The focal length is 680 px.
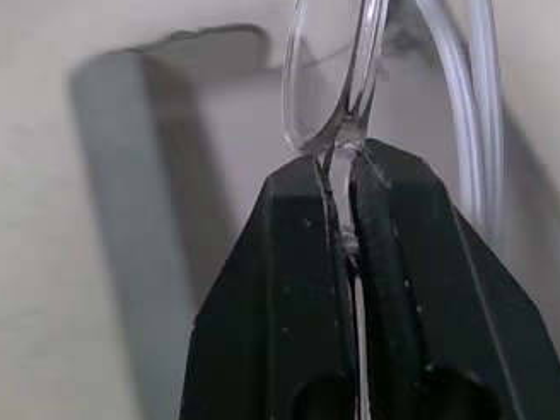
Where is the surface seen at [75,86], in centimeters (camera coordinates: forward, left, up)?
(18.5, 5.7, 3.5)

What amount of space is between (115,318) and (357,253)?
93 mm

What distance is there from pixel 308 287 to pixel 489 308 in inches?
0.68

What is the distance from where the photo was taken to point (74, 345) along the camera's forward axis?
157mm

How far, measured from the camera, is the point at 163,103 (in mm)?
184

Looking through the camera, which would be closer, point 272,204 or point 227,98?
point 272,204

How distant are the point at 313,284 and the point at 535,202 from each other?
0.455ft

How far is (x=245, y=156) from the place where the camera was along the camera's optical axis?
7.11 inches

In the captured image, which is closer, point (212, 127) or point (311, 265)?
point (311, 265)

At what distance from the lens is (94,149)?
17.6cm

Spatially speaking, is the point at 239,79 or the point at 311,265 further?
the point at 239,79

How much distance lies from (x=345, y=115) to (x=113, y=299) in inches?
3.25

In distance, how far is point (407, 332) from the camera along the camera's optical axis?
0.065 metres

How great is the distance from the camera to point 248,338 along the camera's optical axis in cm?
6.5

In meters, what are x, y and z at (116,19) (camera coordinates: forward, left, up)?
(0.197, 0.049, 0.057)

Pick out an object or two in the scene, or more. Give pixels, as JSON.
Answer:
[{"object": "glasses", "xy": [391, 16]}]

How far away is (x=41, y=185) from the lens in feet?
0.563

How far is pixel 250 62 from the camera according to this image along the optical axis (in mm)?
193
